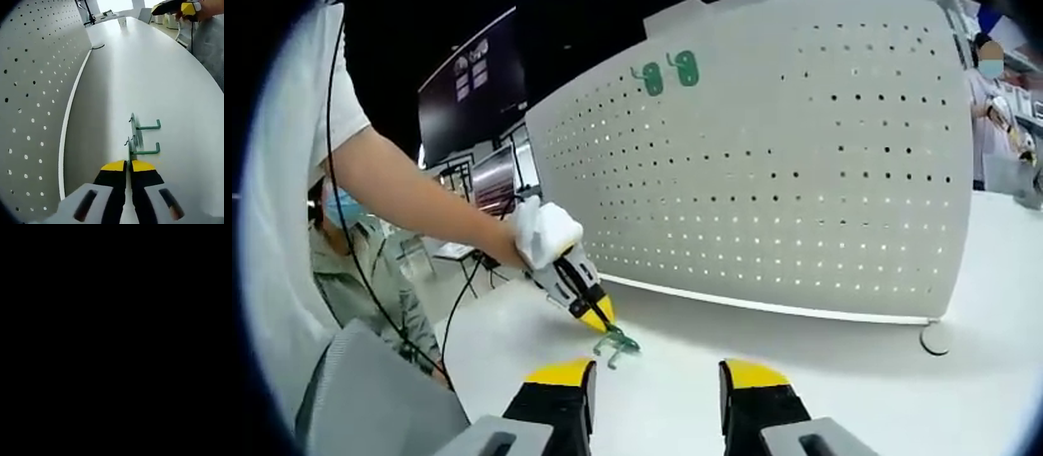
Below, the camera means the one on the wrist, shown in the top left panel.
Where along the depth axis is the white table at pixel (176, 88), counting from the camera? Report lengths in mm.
153

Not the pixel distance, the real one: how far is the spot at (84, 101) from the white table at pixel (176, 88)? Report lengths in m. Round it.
0.18

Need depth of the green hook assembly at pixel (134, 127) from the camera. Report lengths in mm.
135

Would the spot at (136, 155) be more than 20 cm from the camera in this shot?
No

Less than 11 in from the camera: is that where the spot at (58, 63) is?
Yes

